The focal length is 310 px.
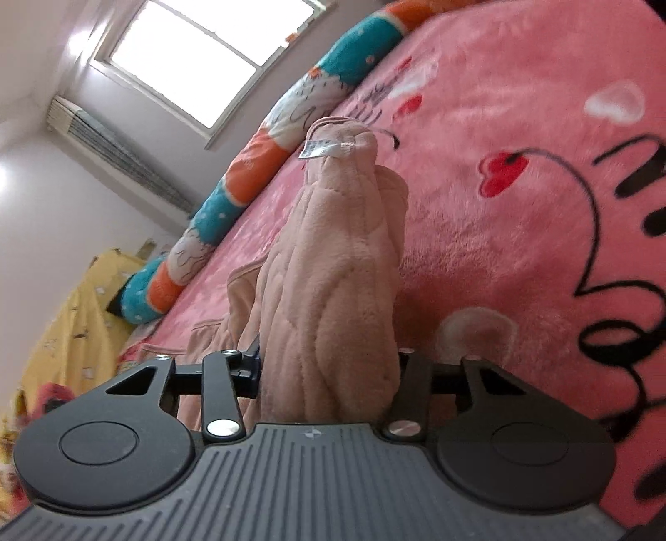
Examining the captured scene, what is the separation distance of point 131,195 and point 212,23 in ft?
5.03

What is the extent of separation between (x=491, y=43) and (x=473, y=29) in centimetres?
11.2

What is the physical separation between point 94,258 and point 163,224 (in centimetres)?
74.7

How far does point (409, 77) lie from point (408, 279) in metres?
0.41

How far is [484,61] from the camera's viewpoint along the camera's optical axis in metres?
0.28

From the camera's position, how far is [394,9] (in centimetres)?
63.7

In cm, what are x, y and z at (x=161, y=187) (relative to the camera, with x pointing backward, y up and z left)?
(-218.3, 63.6, 126.9)

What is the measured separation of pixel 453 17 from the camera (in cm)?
45.9

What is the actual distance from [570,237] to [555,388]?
3.18 inches

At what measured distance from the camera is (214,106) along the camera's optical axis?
2.05 m

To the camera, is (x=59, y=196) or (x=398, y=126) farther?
(x=59, y=196)

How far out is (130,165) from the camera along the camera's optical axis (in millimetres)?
2050

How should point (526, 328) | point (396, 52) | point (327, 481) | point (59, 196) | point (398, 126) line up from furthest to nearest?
point (59, 196) > point (396, 52) > point (398, 126) > point (526, 328) > point (327, 481)

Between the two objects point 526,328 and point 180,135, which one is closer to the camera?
point 526,328

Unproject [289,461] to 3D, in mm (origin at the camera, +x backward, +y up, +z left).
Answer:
(-49, -36, 6)

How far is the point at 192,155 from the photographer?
85.42 inches

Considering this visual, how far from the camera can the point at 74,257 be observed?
1.56 meters

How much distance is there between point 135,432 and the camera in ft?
0.16

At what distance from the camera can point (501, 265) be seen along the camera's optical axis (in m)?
0.16

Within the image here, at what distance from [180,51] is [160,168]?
0.99 meters

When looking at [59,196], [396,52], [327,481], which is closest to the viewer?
[327,481]

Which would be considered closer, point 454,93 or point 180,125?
point 454,93

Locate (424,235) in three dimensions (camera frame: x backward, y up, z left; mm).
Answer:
(-233, 25, -82)
